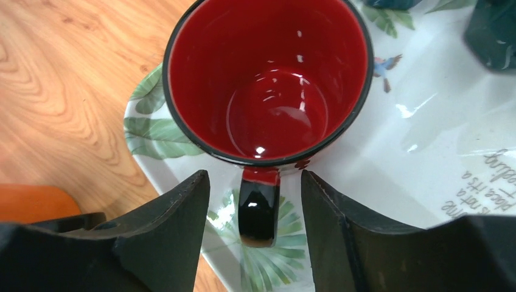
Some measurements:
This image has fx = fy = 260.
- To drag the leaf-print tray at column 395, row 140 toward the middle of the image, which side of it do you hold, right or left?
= left
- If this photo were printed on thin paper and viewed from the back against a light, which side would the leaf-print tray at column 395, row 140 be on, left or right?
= left
